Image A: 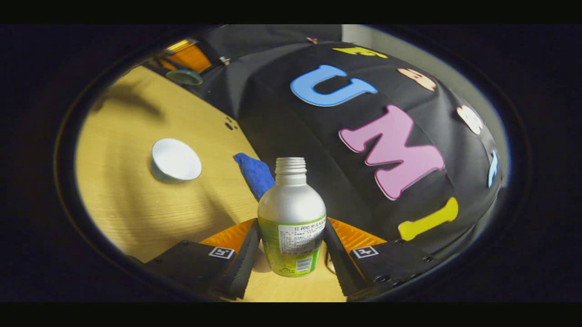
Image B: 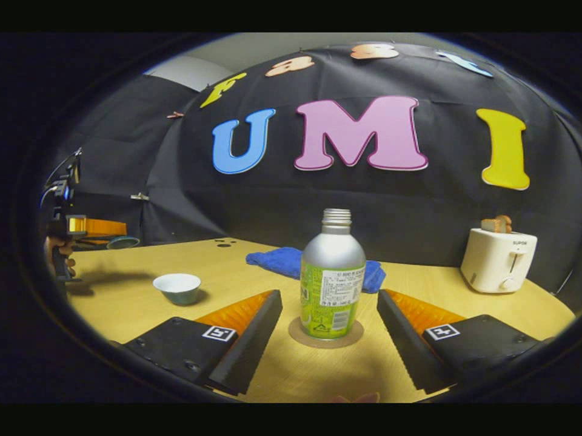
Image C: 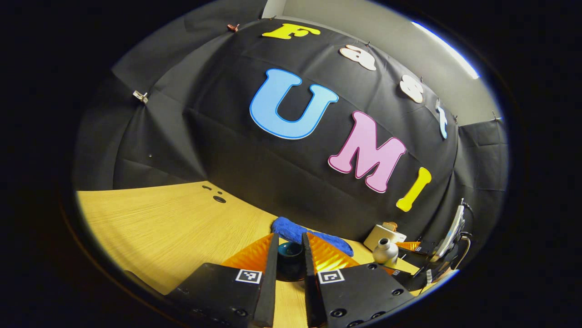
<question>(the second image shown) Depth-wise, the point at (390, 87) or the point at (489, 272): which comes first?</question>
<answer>the point at (489, 272)</answer>
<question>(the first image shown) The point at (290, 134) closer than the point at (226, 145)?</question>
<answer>no</answer>
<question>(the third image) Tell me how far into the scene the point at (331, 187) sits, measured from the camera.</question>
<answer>approx. 58.3 centimeters</answer>
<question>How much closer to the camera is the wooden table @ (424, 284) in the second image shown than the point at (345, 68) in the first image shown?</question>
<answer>8.2 centimeters</answer>
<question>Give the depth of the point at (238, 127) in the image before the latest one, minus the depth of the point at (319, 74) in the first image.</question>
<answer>20.2 centimeters</answer>
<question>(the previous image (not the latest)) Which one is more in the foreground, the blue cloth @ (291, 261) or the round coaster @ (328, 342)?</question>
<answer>the round coaster</answer>
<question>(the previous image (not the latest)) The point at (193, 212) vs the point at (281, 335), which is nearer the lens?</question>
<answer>the point at (281, 335)</answer>
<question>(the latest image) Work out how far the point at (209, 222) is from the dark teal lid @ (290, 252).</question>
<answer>approx. 29.3 centimeters</answer>
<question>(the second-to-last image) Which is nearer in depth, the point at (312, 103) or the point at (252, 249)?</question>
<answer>the point at (312, 103)</answer>
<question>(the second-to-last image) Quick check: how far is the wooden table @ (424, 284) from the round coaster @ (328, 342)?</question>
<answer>approx. 29.0 centimeters</answer>
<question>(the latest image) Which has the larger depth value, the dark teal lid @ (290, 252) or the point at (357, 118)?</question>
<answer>the point at (357, 118)</answer>
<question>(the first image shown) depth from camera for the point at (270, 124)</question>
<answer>approx. 55.9 centimeters</answer>
